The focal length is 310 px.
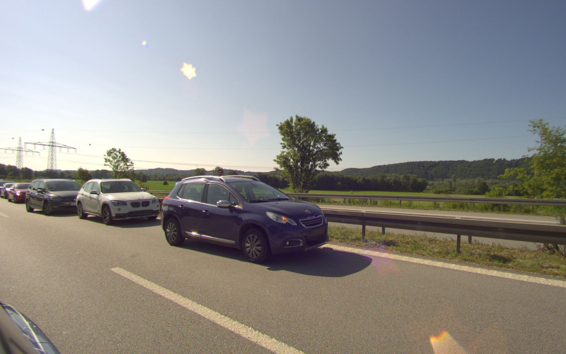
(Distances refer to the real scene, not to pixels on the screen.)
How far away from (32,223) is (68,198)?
2648mm

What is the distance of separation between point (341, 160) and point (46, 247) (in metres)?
25.5

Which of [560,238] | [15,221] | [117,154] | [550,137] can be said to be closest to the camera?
[560,238]

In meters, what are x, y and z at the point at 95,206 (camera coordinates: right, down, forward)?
(-6.76, 1.02, 10.98)

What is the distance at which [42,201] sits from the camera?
46.0 feet

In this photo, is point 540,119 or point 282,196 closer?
point 282,196

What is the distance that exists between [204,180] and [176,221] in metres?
1.08

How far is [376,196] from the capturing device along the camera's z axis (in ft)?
68.0

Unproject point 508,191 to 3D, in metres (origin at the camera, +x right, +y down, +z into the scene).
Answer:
(14.40, 0.91, 20.08)

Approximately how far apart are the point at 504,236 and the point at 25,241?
34.3ft

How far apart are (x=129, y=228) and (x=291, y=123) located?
22.9m

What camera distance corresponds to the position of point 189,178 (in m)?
7.08

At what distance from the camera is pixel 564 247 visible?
19.3ft

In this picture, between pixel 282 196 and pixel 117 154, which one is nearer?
pixel 282 196

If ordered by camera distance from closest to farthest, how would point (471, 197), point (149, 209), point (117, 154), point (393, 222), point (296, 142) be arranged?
point (393, 222), point (149, 209), point (471, 197), point (296, 142), point (117, 154)

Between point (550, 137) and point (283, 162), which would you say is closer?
point (550, 137)

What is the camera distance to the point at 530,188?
19.9m

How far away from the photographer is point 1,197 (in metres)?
29.3

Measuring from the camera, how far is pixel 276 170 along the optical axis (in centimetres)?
3112

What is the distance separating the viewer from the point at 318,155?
30.4m

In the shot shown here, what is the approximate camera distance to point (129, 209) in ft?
33.7

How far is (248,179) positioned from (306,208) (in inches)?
70.7

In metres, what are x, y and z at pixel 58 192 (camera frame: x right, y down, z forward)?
(-10.28, 0.71, 13.91)
